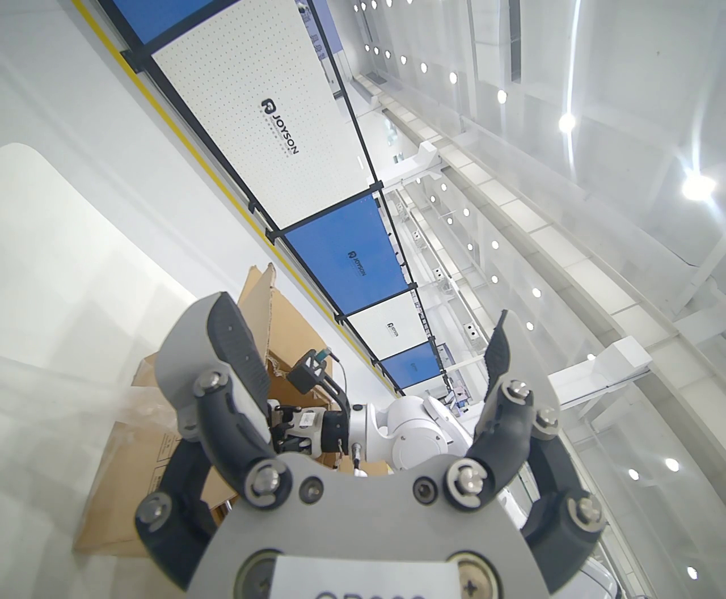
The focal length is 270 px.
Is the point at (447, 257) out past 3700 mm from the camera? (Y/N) Y
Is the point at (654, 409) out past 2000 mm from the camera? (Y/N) Y
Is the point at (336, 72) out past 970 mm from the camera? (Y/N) Y
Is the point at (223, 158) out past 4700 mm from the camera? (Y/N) N
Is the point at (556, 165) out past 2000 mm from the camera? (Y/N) Y
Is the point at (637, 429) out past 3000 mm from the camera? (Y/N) Y
